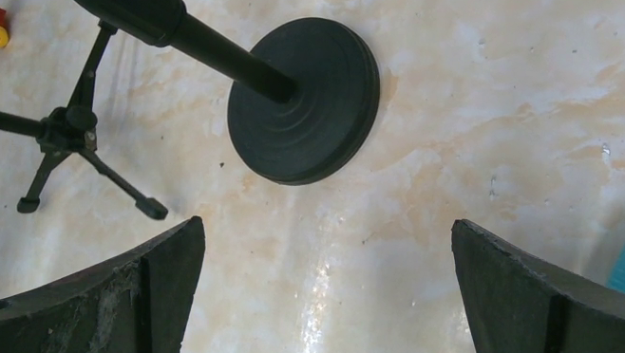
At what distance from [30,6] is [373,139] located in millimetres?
528

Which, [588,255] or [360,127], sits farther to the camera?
[360,127]

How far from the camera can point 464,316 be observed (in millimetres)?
196

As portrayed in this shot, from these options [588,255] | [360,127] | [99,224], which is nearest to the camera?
[588,255]

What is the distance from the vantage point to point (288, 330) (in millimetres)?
248

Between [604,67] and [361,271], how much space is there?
15.9cm

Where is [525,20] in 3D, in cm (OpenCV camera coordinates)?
(11.1, -8.2, 20.5)

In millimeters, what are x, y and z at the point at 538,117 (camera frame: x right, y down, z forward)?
(111, -29, 194)

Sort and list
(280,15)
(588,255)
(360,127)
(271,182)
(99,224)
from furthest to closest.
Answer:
1. (99,224)
2. (280,15)
3. (271,182)
4. (360,127)
5. (588,255)

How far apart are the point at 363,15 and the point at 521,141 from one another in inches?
5.06

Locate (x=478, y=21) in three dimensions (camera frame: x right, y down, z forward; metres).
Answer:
(0.091, -0.086, 0.219)

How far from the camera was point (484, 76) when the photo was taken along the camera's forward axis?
212mm

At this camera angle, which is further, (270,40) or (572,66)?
(270,40)

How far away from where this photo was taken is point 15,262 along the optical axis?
1.426ft

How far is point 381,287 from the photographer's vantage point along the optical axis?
22.2 centimetres

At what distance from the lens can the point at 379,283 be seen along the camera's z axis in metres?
0.223

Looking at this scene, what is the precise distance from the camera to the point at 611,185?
0.566ft

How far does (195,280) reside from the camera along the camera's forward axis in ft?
0.473

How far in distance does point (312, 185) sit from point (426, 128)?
0.255 ft

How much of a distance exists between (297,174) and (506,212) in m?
0.118

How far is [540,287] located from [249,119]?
0.218 m

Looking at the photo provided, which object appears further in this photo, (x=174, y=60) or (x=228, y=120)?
(x=174, y=60)

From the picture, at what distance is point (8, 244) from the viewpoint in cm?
45.1
